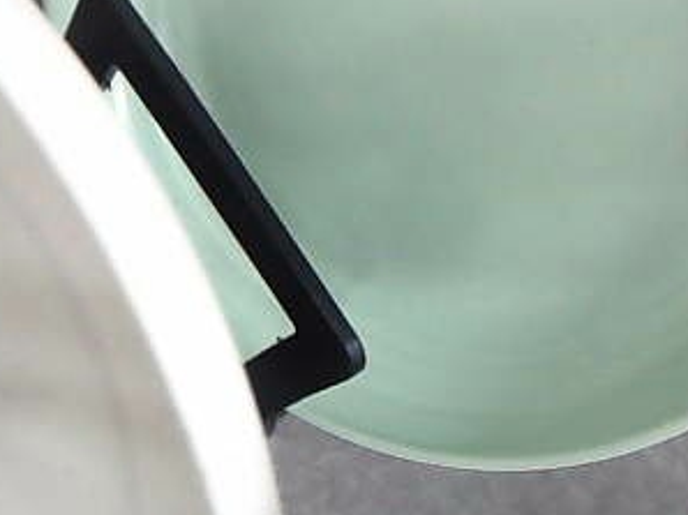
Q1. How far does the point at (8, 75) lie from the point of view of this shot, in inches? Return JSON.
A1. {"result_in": 3.9}

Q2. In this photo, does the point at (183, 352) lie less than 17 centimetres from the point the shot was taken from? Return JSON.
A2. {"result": true}

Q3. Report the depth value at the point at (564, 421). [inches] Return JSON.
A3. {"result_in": 9.8}

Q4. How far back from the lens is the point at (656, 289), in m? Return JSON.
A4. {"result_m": 0.235}

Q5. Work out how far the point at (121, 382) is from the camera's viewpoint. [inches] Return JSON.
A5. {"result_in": 5.5}

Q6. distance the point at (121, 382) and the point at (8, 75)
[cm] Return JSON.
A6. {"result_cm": 5.4}

